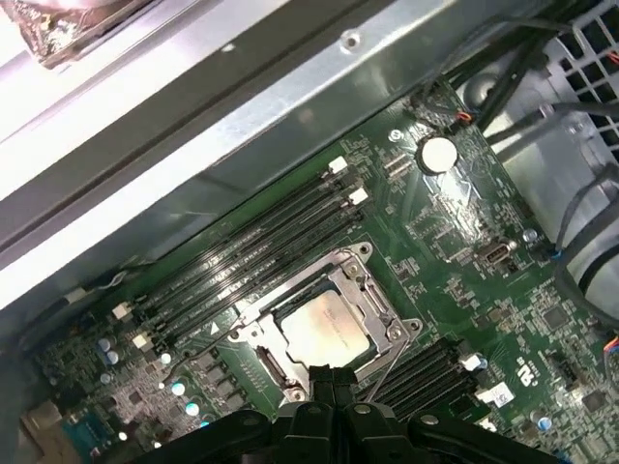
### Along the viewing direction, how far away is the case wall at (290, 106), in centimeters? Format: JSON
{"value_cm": 8.2}

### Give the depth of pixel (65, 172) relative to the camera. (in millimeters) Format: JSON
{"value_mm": 81}

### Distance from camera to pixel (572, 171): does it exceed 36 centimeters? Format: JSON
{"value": false}

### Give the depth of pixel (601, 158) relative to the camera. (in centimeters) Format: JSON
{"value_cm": 24.2}

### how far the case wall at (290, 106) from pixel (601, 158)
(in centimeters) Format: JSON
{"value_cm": 25.0}

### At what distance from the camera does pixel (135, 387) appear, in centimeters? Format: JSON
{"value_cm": 24.1}

